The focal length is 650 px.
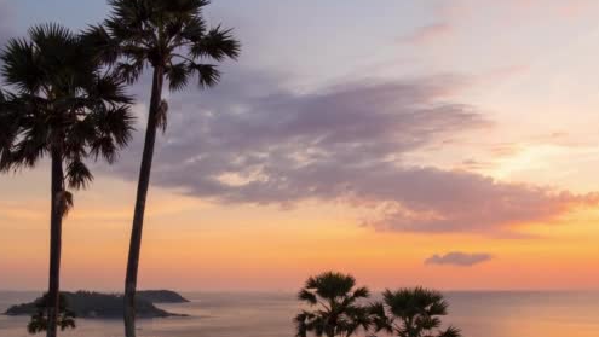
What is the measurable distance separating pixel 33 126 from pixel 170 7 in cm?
662

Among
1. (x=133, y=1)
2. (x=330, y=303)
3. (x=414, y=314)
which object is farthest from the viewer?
(x=330, y=303)

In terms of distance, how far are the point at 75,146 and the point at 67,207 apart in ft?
7.69

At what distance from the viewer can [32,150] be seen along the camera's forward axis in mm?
23128

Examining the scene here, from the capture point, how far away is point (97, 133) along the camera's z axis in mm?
24337

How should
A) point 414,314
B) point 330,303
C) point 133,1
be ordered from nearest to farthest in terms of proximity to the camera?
1. point 133,1
2. point 414,314
3. point 330,303

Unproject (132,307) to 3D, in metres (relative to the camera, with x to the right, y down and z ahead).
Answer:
(-5.46, 4.55, 21.19)

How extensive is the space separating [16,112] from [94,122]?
273 cm

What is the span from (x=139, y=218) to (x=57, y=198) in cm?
404

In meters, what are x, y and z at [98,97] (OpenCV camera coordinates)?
(-7.51, -2.67, 24.05)

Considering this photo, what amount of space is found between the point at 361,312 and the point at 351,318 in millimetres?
733

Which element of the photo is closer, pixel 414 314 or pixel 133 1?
pixel 133 1

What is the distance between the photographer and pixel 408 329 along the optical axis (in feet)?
91.0

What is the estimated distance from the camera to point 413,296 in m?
28.4

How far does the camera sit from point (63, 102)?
22.9 metres

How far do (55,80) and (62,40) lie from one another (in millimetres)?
1788

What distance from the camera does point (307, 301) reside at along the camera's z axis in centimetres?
3342

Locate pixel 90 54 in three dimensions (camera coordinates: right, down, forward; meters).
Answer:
(-7.37, -4.00, 22.62)

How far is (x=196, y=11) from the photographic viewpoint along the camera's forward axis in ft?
74.7

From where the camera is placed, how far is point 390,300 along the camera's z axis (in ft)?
93.4

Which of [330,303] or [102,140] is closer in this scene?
[102,140]

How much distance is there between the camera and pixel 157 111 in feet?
74.2

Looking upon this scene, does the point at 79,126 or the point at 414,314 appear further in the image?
the point at 414,314
